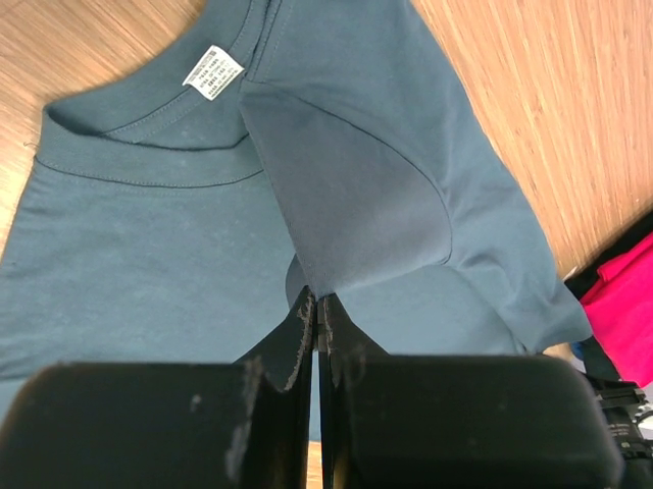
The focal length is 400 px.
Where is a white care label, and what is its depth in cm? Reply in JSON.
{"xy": [216, 70], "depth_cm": 22.0}
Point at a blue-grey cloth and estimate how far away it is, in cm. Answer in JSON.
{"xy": [150, 250], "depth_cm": 25.8}
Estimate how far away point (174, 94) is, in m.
0.219
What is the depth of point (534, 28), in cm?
31.6
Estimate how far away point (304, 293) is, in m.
0.135
